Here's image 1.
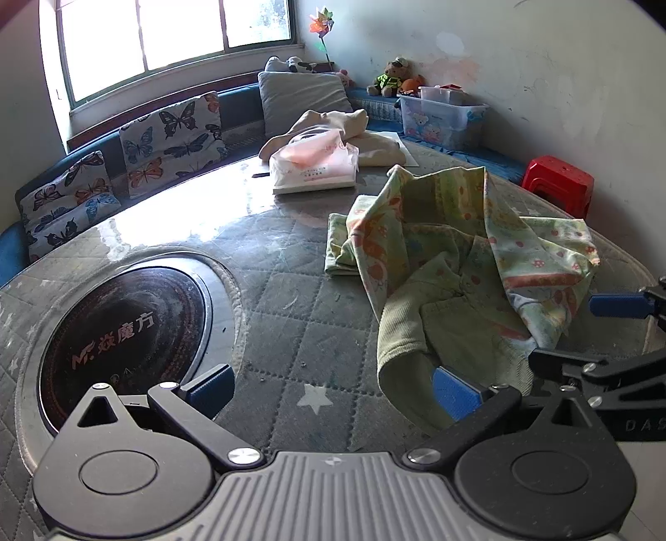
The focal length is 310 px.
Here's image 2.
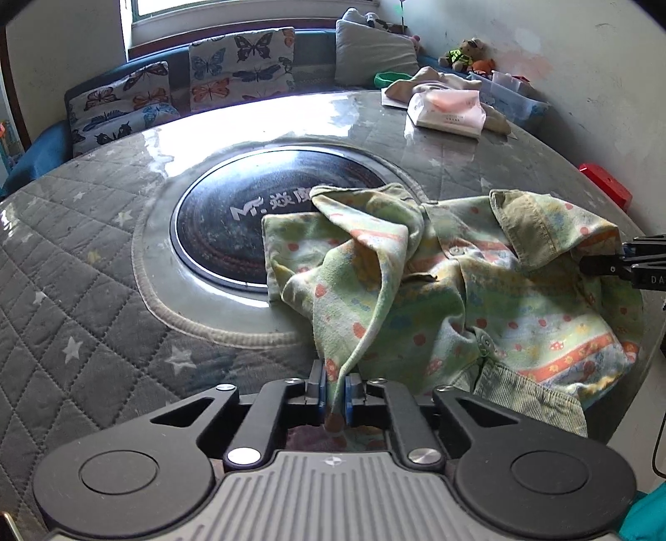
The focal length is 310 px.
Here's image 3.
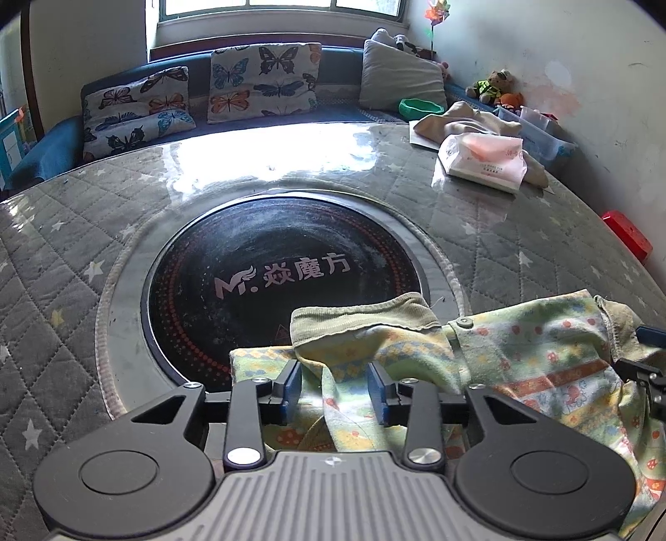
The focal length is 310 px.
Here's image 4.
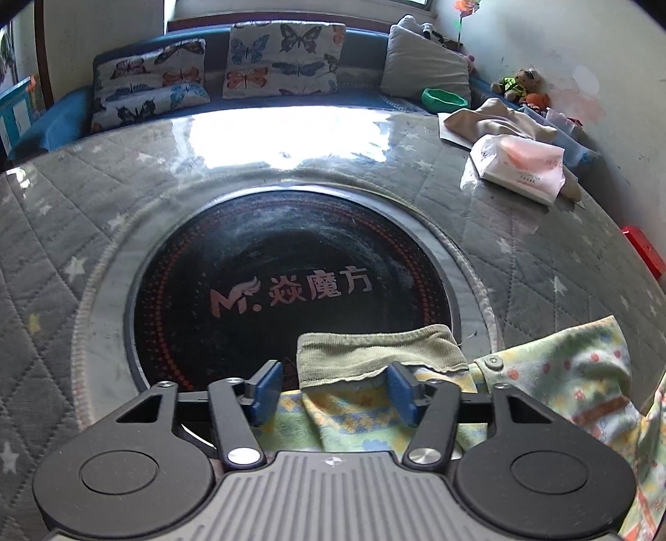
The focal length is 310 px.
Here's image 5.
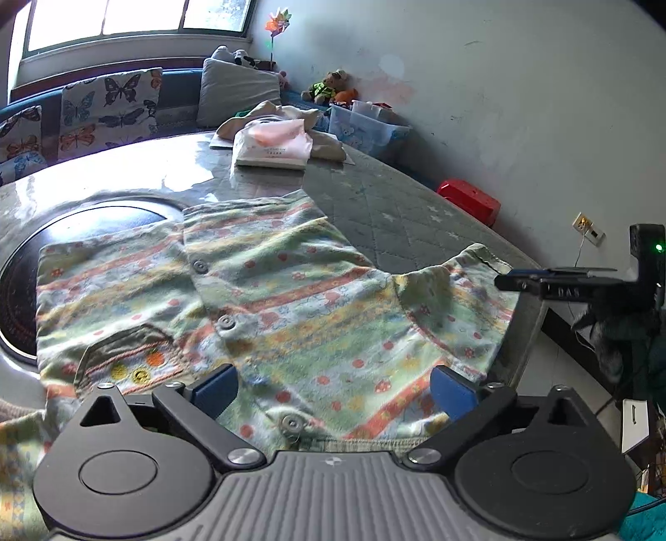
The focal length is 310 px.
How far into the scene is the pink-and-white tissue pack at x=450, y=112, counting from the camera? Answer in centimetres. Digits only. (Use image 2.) 41.4
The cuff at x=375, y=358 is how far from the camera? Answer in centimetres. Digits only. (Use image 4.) 17.0
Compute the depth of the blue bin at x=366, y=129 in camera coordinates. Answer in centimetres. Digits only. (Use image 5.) 148.8
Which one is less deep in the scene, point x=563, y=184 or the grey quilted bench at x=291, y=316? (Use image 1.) grey quilted bench at x=291, y=316
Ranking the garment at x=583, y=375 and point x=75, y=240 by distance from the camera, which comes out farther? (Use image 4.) point x=75, y=240
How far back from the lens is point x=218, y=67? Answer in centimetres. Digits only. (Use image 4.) 118.2
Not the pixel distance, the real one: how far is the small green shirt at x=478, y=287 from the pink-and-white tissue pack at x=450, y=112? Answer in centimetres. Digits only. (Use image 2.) 36.8
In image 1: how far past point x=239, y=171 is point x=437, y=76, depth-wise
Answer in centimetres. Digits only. 89.8
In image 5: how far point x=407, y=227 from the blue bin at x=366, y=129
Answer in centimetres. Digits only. 131.8
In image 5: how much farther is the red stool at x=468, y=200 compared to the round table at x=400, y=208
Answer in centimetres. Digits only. 79.0
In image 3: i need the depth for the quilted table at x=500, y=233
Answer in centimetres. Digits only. 31.7
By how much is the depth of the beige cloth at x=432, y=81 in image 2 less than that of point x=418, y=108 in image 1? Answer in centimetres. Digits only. 82.2
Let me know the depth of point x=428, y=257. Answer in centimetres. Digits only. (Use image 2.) 20.9
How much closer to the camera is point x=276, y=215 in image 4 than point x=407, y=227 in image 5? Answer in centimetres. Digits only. 17.6
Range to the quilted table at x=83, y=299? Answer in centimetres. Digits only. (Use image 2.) 20.8
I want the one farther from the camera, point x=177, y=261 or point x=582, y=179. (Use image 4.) point x=582, y=179
